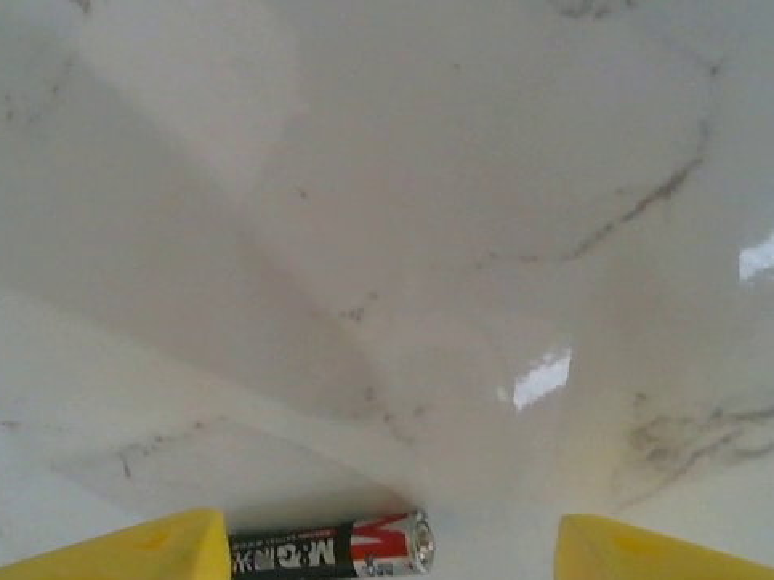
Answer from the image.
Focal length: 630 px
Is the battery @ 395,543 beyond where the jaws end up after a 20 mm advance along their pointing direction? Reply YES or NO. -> NO.
